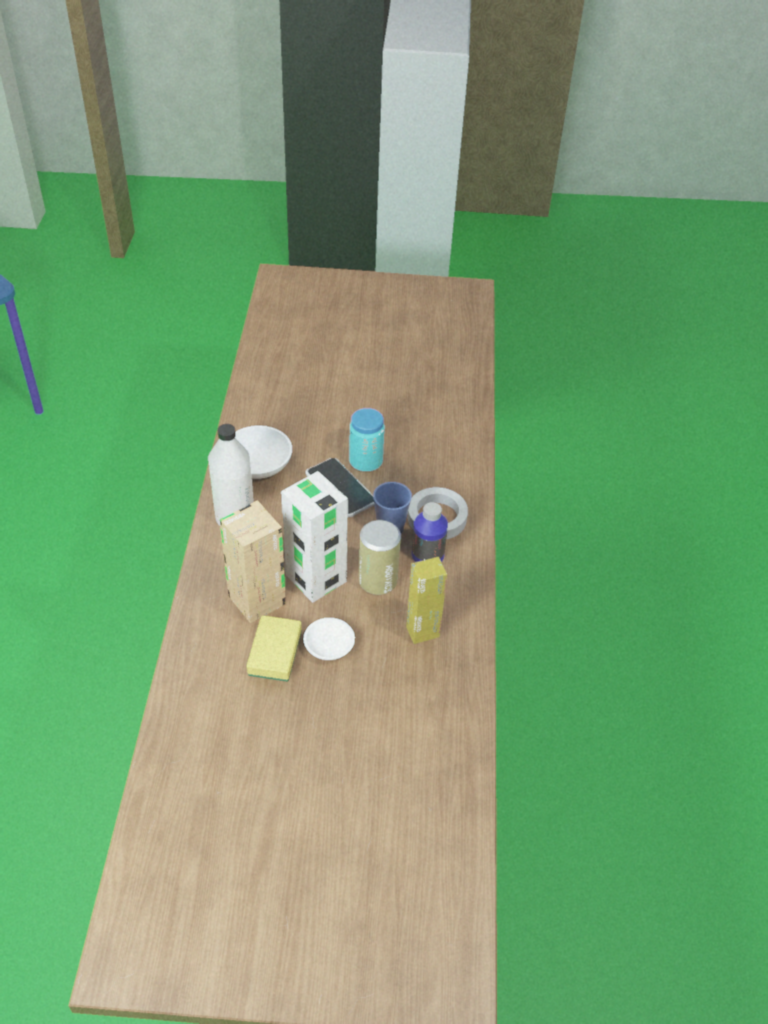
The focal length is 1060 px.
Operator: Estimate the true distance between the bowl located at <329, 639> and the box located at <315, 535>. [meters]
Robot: 0.18
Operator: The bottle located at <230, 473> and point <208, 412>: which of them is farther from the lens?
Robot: point <208, 412>
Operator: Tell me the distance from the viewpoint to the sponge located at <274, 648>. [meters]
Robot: 1.68
